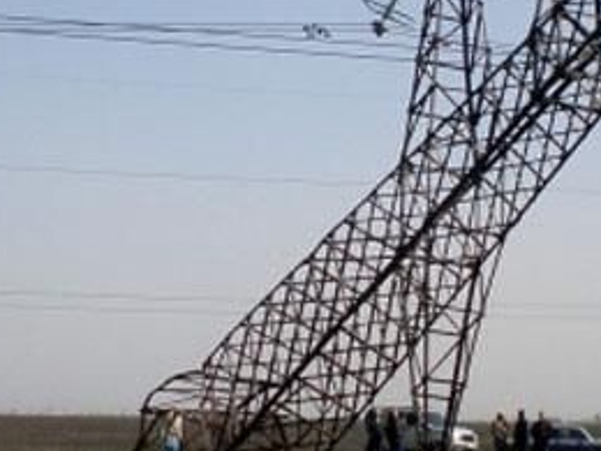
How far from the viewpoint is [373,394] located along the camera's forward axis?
39561 mm

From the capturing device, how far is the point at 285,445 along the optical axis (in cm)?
4337

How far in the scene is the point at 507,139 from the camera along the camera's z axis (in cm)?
3507

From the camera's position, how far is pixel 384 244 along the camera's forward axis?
126ft

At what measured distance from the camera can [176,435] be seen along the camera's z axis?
5095cm

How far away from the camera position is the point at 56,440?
77.0 m

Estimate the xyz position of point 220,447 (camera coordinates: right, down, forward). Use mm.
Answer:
(-1859, 5182, 44382)

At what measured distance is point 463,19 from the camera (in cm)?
3610

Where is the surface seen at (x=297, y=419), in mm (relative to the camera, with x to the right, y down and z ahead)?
(-72, 4364, 42643)

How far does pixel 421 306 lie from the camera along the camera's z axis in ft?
122

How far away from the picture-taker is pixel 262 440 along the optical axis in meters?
44.0
